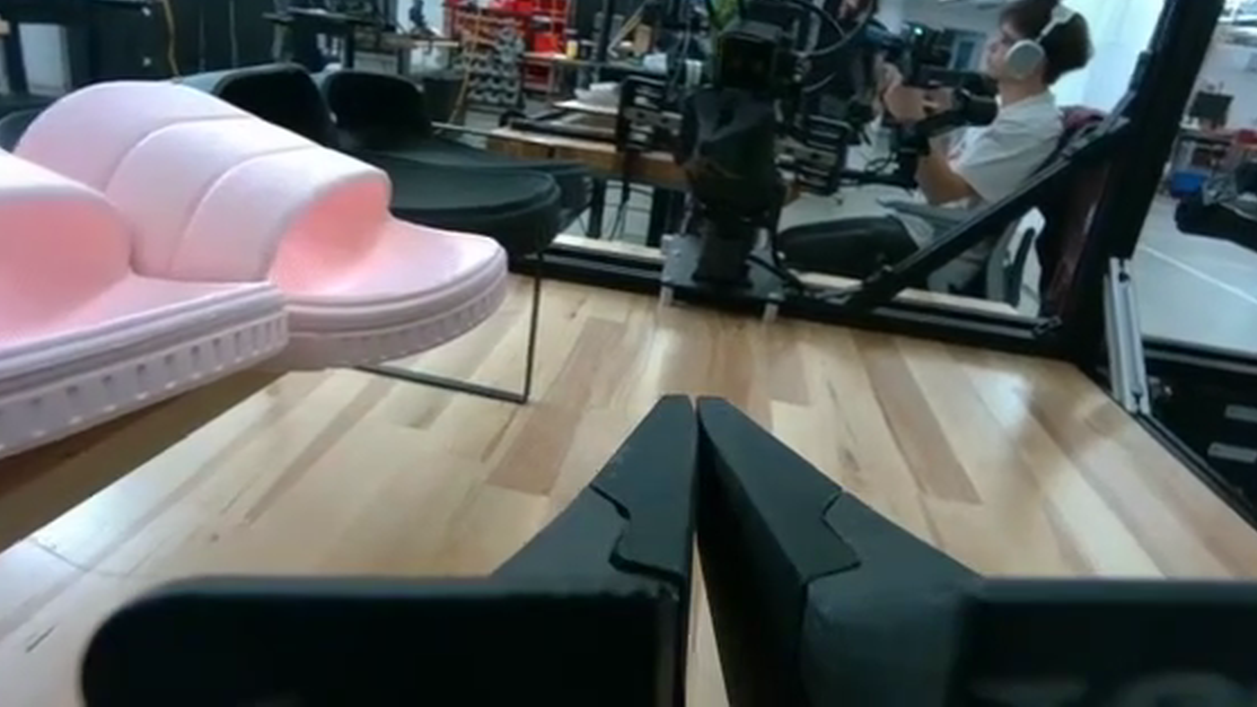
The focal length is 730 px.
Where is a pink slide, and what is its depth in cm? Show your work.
Location: (251, 206)
Endpoints: (60, 101), (446, 340)
Span in the image = sqrt((446 - 60)**2 + (340 - 101)**2) = 454 px
Physical span ~ 12.0 cm
Depth = focal length * physical span / span in the image = 730 * 12.0 / 454 = 19.3 cm
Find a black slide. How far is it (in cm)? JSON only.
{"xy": [502, 206], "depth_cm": 30.4}
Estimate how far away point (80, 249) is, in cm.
16.8
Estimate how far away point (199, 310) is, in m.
0.144
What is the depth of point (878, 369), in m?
0.667
